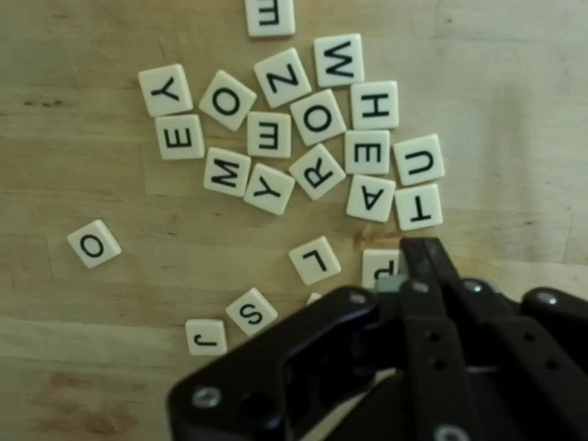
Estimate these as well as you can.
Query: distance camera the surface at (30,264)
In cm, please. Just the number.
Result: 23.3
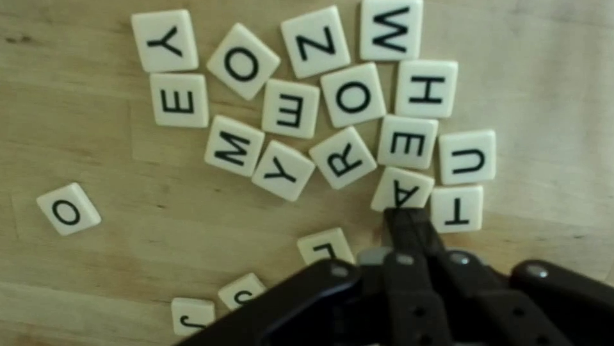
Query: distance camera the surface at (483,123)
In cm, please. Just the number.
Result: 16.2
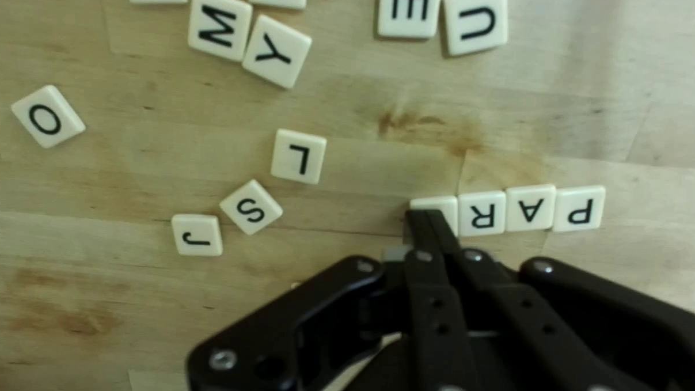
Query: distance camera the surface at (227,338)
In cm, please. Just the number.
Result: 9.1
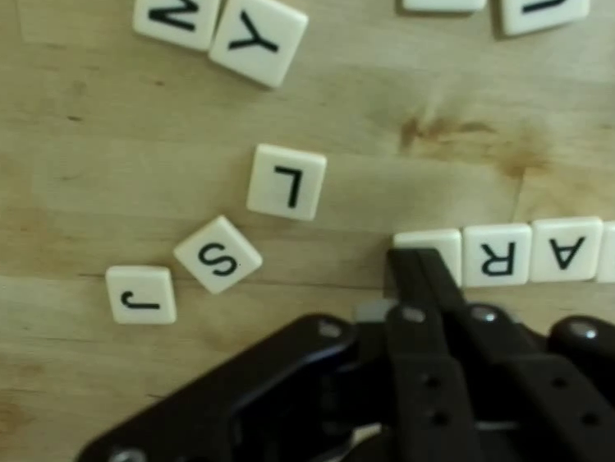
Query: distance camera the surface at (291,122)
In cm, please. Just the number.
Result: 15.6
